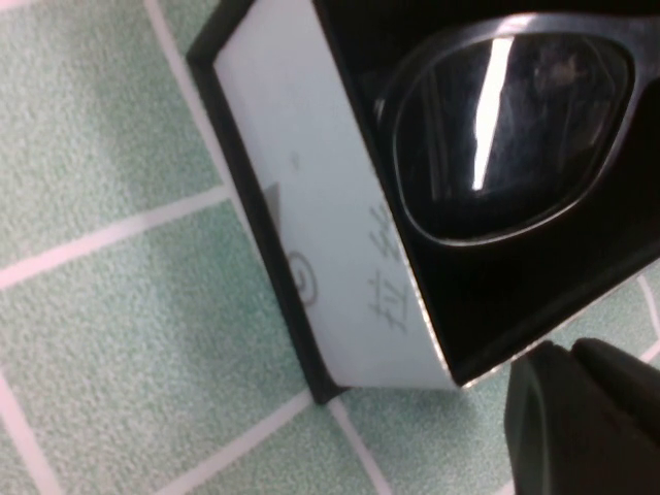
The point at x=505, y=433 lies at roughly 0.116 metres from the camera.
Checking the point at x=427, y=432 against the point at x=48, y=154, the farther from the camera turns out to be the point at x=427, y=432.
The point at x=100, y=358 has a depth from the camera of 0.098 metres.
